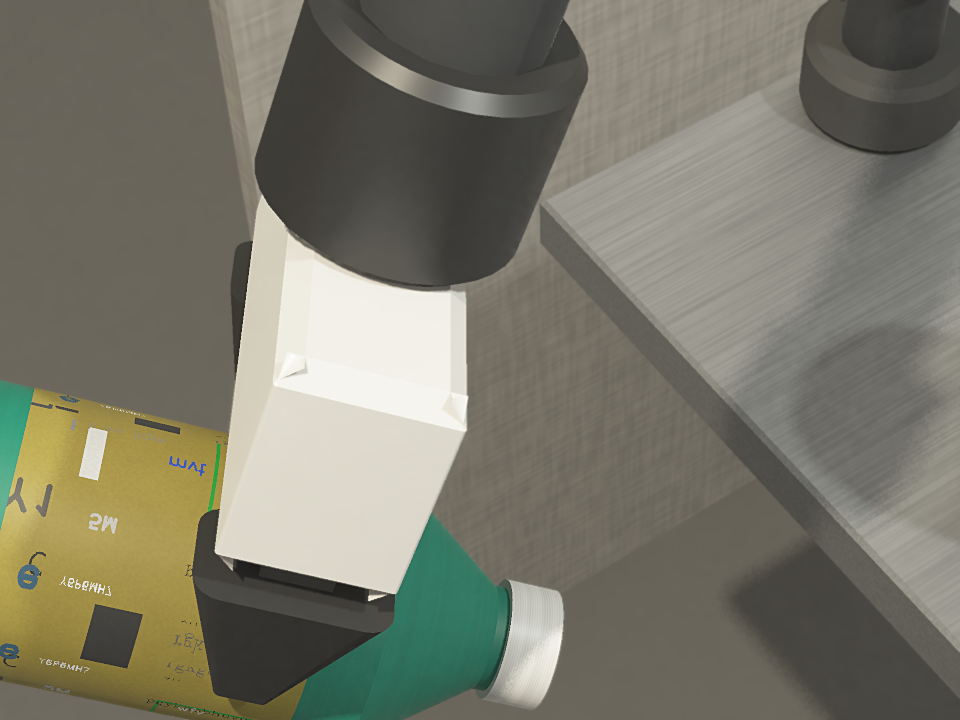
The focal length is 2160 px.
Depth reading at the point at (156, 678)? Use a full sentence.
The range from the camera to the point at (156, 678) is 49.0 centimetres.
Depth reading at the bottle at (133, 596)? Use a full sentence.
The range from the camera to the bottle at (133, 596) is 48.0 centimetres.
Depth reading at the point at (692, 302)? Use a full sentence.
The range from the camera to the point at (692, 302) is 83.0 centimetres.
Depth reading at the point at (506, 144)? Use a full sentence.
The range from the camera to the point at (506, 144) is 41.1 centimetres.
